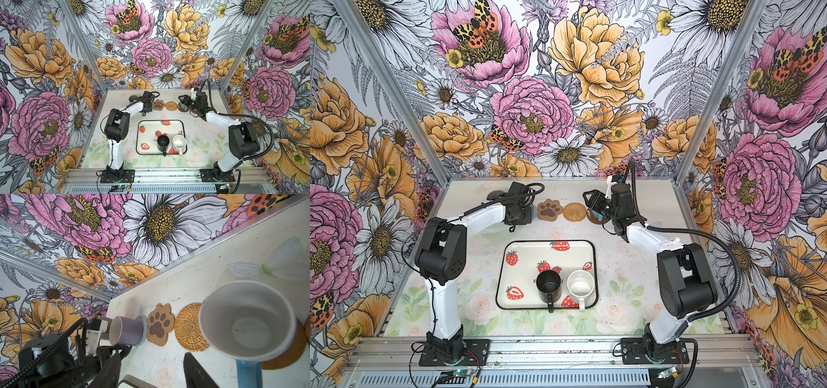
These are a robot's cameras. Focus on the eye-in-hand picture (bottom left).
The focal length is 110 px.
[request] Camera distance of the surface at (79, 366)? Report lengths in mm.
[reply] 248
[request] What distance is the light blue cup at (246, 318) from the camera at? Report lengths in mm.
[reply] 185
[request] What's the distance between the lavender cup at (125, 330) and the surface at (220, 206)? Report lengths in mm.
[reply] 395
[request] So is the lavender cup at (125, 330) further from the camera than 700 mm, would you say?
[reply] no
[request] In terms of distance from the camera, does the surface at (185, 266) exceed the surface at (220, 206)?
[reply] yes
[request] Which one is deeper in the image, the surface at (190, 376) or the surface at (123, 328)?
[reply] surface at (123, 328)
